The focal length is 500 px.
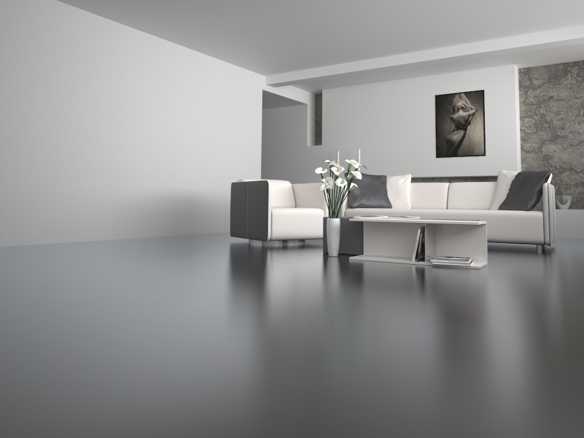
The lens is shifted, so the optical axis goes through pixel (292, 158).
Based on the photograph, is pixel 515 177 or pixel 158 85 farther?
pixel 158 85

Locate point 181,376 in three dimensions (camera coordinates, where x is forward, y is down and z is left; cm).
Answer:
(125, 54, 28)

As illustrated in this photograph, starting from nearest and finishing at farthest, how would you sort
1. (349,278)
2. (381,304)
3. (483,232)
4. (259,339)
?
1. (259,339)
2. (381,304)
3. (349,278)
4. (483,232)

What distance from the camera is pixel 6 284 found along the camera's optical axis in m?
2.58

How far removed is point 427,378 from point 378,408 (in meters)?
0.24

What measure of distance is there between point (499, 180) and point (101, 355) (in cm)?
516

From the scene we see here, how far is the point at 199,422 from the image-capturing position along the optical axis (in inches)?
38.9

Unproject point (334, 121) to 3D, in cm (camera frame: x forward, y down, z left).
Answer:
(897, -67, -76)

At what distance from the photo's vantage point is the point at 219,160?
23.7ft

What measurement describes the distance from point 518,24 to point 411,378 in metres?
5.47

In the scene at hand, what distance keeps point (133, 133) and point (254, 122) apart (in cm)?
238

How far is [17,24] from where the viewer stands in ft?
15.9

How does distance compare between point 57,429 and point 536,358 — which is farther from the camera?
point 536,358

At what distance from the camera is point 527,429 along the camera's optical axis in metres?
0.97

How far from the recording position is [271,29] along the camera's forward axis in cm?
602

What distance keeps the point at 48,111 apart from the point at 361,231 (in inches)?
132

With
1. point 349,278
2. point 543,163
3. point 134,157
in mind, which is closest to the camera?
point 349,278

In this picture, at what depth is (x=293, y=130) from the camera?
9.44 meters

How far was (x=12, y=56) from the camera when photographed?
481 cm

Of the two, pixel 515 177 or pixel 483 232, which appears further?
pixel 515 177

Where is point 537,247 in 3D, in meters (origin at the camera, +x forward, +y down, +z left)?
(4.97, 0.88, -2.43)

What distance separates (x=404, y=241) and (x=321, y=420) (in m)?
3.10

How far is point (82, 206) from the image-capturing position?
5358 millimetres
